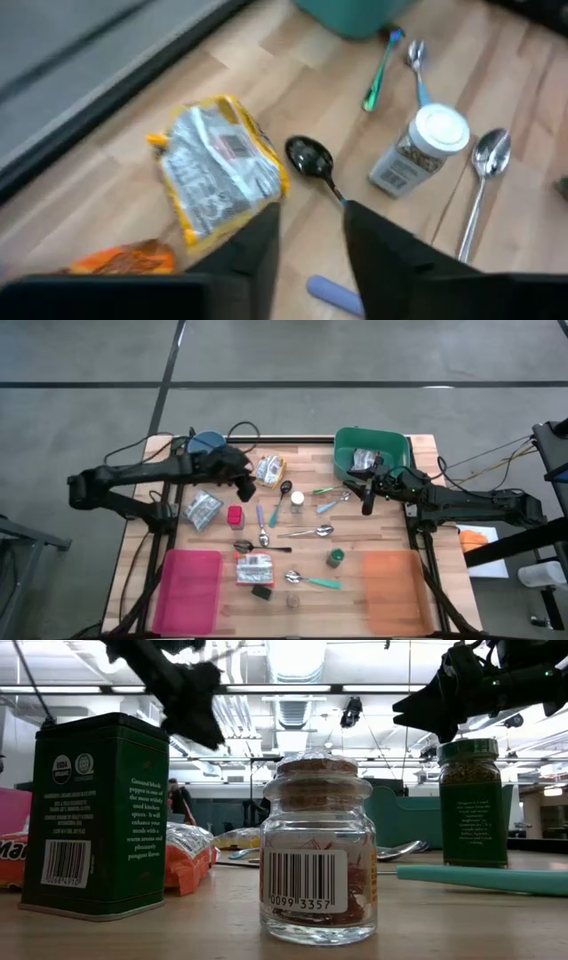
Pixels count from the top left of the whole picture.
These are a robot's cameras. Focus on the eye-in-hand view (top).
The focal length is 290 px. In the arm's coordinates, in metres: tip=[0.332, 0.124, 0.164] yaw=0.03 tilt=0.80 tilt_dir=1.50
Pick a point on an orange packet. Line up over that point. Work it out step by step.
Orange packet: pixel (120, 259)
Spot straight below the gripper: (278, 264)
Error right in the picture ≈ -0.121 m
Error up in the picture ≈ -0.004 m
Picture right, in the arm's axes = (cos(yaw), sin(yaw)) = (cos(0.03), sin(0.03)) = (1.000, 0.030)
Picture up, in the arm's axes = (-sin(yaw), cos(yaw)) = (-0.030, 1.000)
Move = error right * picture right + error up * picture up = -0.121 * (1.000, 0.030) + (-0.004) * (-0.030, 1.000) = (-0.121, -0.008) m
Target = tip + move = (0.332, 0.124) + (-0.121, -0.008) = (0.211, 0.116) m
Distance to move = sqrt((-0.121)^2 + (-0.008)^2) = 0.121 m
Already lined up (within 0.02 m)? 0.121 >= 0.02, so no
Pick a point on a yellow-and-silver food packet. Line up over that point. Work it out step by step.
Yellow-and-silver food packet: pixel (223, 164)
Spot straight below the gripper: (278, 264)
Error right in the picture ≈ -0.056 m
Error up in the picture ≈ 0.084 m
Picture right, in the arm's axes = (cos(yaw), sin(yaw)) = (cos(0.03), sin(0.03)) = (1.000, 0.030)
Picture up, in the arm's axes = (-sin(yaw), cos(yaw)) = (-0.030, 1.000)
Move = error right * picture right + error up * picture up = -0.056 * (1.000, 0.030) + 0.084 * (-0.030, 1.000) = (-0.059, 0.082) m
Target = tip + move = (0.332, 0.124) + (-0.059, 0.082) = (0.273, 0.206) m
Distance to move = sqrt((-0.059)^2 + 0.082^2) = 0.101 m
Already lined up (within 0.02 m)? 0.101 >= 0.02, so no
